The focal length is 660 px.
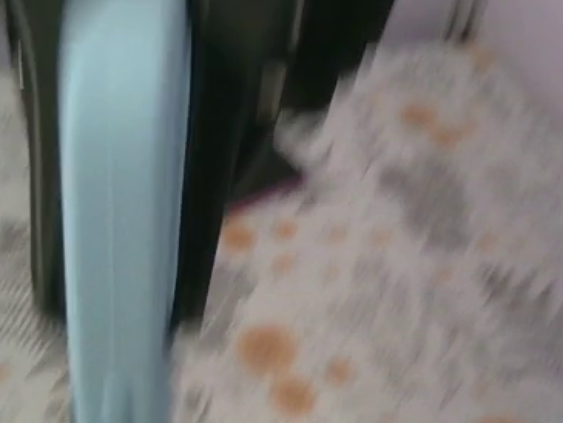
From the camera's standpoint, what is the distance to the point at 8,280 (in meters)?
0.494

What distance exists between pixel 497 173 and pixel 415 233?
130mm

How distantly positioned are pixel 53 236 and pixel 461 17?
81.3cm

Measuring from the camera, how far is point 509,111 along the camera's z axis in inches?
27.74

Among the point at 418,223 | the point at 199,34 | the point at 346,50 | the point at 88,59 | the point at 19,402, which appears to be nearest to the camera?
the point at 88,59

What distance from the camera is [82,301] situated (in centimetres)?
9.0

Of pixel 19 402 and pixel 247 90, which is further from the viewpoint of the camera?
pixel 19 402

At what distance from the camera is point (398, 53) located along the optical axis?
0.765 m

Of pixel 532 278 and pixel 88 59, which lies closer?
pixel 88 59

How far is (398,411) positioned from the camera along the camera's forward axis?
0.438 m

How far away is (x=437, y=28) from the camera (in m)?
0.837

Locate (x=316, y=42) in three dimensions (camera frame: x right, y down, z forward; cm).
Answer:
(0.9, -3.9, 15.6)

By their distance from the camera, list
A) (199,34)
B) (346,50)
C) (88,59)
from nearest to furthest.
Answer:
(88,59)
(199,34)
(346,50)

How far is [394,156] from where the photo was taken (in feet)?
2.068

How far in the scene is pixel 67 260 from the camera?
8.8 cm

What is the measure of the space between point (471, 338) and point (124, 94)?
449 mm

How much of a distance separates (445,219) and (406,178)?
0.192 ft

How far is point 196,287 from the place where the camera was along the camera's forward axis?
0.339 feet

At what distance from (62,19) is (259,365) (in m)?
0.379

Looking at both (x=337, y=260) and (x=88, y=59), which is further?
(x=337, y=260)

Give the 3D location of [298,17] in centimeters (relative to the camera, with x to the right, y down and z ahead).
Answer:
(0.3, -3.3, 11.7)

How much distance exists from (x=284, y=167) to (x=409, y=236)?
127mm

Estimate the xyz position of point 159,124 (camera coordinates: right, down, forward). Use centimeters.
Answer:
(-1.4, -1.0, 8.4)
